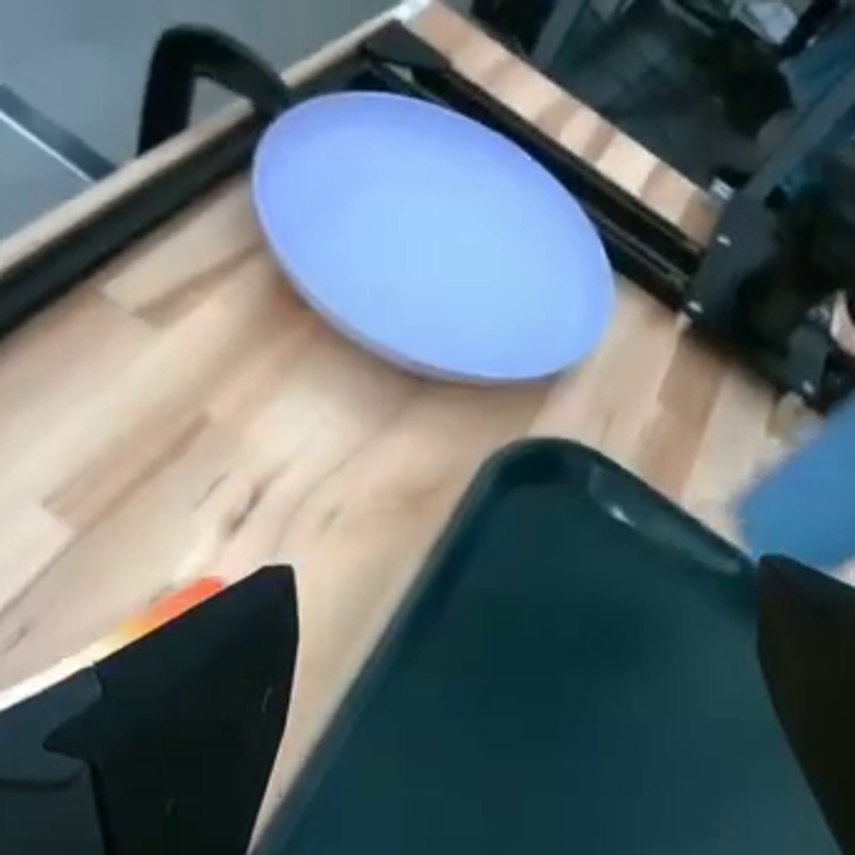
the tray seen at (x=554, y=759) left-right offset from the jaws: right by 41 mm
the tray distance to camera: 395 mm
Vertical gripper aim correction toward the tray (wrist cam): down
